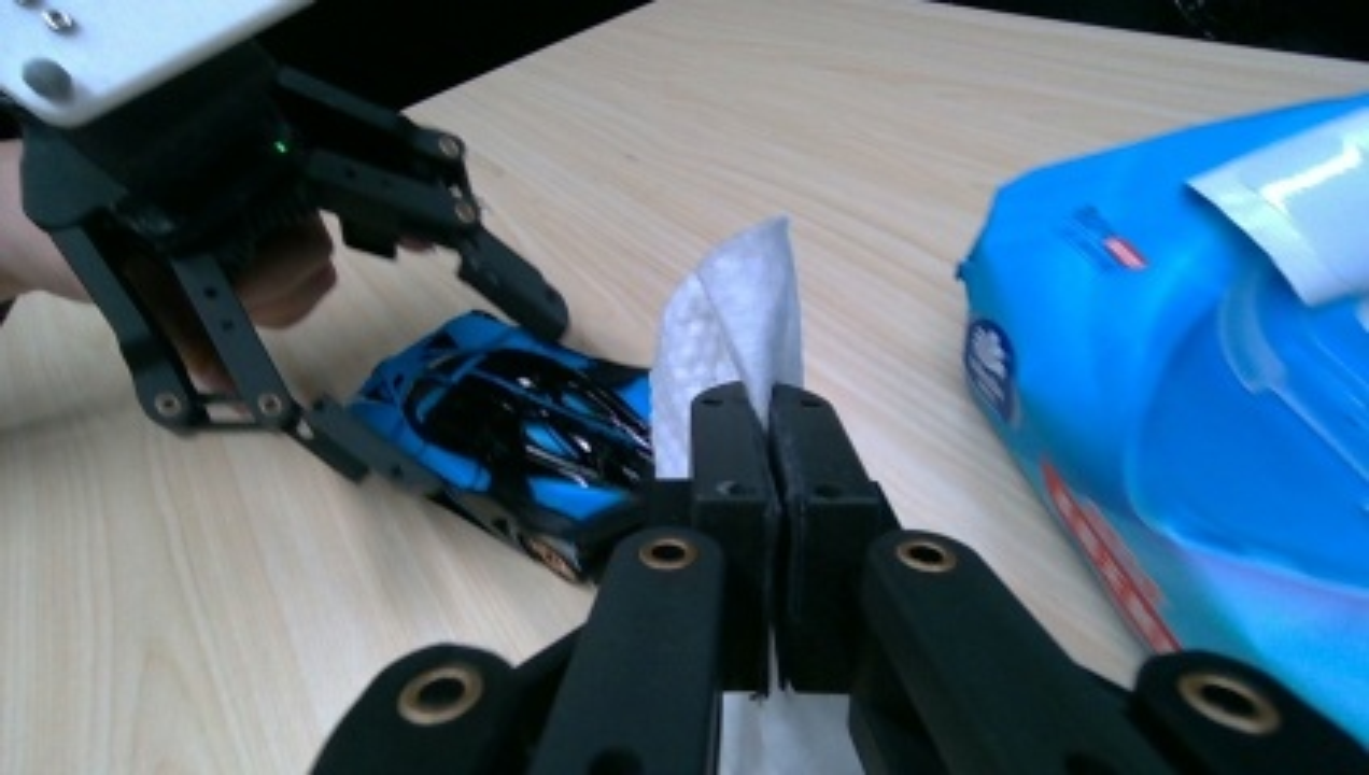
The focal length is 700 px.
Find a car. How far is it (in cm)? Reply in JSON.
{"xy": [521, 414], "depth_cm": 21.2}
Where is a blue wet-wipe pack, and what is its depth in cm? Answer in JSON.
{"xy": [1167, 379], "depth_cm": 14.9}
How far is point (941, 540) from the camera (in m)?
0.071
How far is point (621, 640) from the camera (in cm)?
5.7
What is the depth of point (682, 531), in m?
0.073
